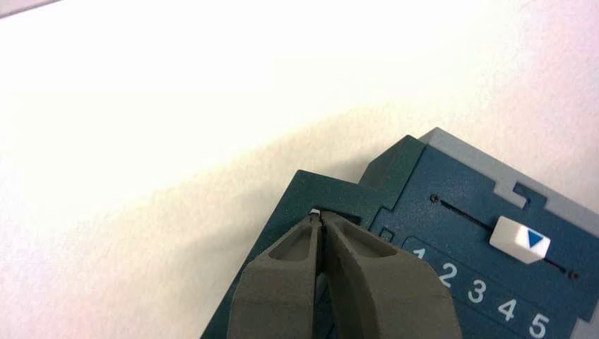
### Looking at this photo, what's the depth of the spot at [531, 192], in metres? Digits only.
0.139

### distance camera the white slider at [518, 239]
Give it in metres. Digits only.
0.126

### camera to the spot at [247, 275] longer than camera to the spot at [259, 191]?
No.

### Say the depth of the spot at [328, 39]. Give it in metres. Digits only.
0.241

### From this vantage point, how far off is the spot at [140, 301], in metres? Digits only.
0.212

### What is the Euclidean distance between the spot at [328, 39] and the spot at [247, 275], in metres? Digits only.
0.212

